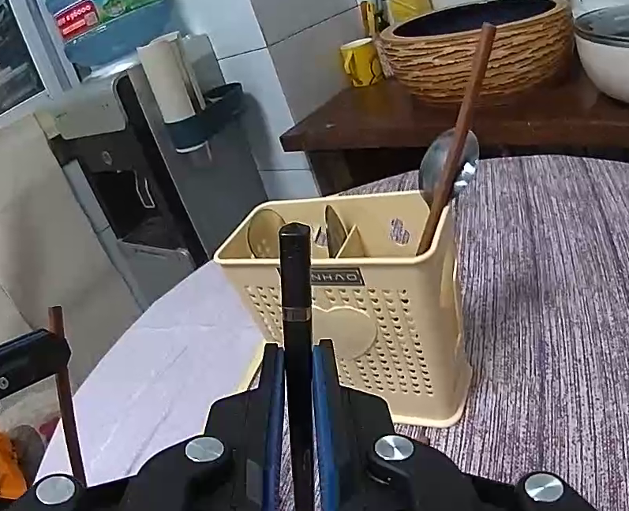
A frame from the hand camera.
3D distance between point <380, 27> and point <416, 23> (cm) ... 16.5
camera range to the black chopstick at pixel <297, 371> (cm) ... 10.7
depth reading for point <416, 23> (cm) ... 96.5
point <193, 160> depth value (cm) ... 98.5
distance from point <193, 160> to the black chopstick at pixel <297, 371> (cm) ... 94.1
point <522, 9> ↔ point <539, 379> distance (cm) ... 87.5
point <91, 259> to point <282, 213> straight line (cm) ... 102.0
